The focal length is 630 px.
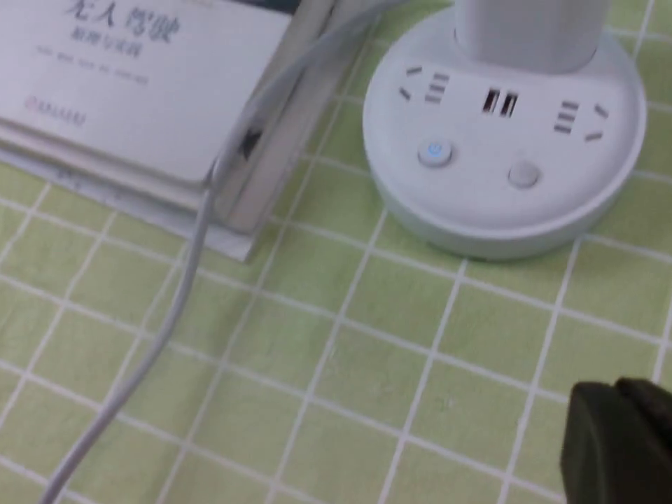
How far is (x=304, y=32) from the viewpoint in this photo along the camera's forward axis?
34.5 centimetres

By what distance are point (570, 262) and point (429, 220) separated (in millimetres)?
74

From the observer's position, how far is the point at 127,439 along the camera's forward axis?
0.308 metres

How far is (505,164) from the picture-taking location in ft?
0.981

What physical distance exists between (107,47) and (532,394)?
281 mm

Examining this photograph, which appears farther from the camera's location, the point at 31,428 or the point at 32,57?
the point at 32,57

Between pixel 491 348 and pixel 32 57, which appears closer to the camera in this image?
pixel 491 348

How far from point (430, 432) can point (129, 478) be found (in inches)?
5.58

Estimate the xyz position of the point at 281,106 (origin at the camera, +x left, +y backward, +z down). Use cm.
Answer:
(2.9, -34.9, -8.0)

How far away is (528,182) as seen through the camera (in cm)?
29.3

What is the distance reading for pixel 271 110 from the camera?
338 mm

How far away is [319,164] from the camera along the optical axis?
1.146ft

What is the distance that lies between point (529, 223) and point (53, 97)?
252mm

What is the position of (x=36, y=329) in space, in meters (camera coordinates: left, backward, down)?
(0.155, -0.337, 0.040)

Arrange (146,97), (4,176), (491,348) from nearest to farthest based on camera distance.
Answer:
(491,348) < (146,97) < (4,176)

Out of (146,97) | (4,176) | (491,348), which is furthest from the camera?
(4,176)

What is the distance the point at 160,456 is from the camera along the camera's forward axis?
30.2cm

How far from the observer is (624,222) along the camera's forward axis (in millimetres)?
312

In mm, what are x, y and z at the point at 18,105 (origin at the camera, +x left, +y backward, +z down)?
(166, -343, -77)

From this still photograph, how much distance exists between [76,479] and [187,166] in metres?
0.157

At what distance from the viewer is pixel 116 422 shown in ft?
1.023

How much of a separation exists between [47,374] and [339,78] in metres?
0.224

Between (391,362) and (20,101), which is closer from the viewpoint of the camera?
(391,362)
